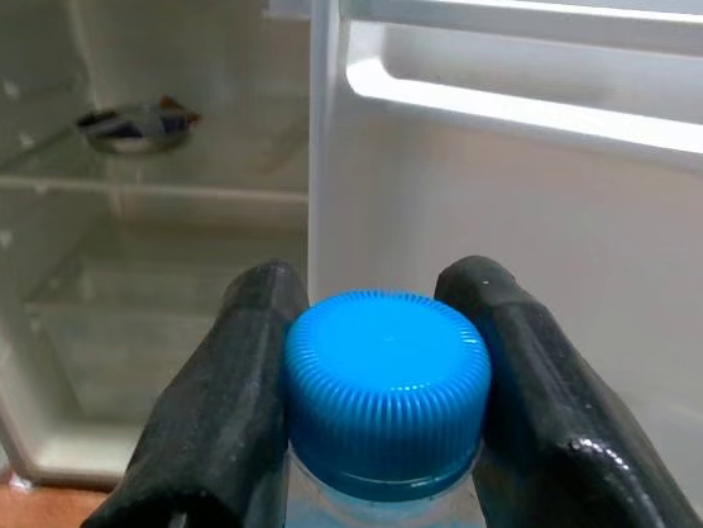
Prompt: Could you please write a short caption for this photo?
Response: A gripper holds a blue-capped bottle by an open fridge.

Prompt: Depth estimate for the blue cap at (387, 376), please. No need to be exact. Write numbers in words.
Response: seven centimetres

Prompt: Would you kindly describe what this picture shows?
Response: Two black gripper fingers hold a clear bottle with a blue cap in front of an open, mostly empty refrigerator with a small dish on one of its shelves.

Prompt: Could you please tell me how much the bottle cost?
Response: Sorry, the photo can't show that.

